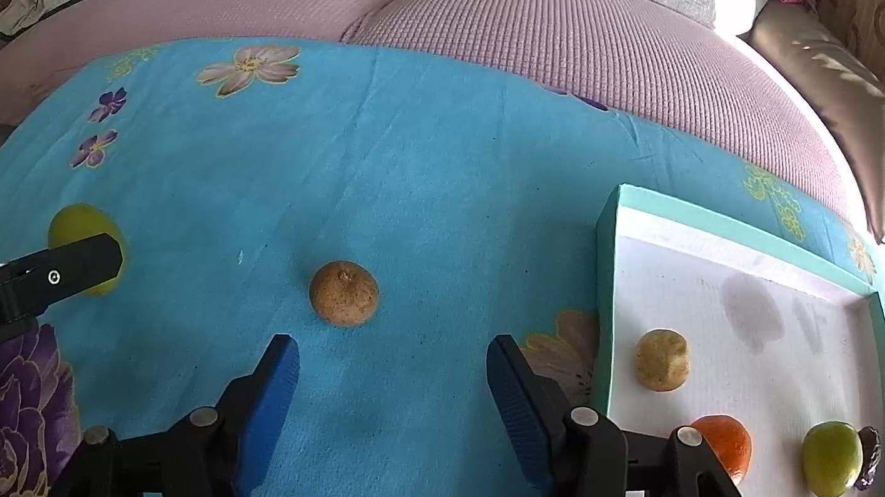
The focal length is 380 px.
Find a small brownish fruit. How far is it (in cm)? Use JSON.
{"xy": [344, 292], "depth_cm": 13.8}
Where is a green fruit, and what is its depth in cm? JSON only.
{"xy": [77, 221], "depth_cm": 12.6}
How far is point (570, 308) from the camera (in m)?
0.152
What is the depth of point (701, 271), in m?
0.153
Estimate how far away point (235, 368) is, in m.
0.138
